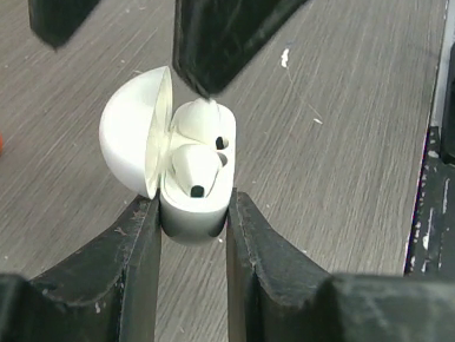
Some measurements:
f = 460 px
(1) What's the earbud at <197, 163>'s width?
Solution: approximately 1.2 centimeters
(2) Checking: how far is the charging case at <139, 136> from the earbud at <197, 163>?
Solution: approximately 1.8 centimeters
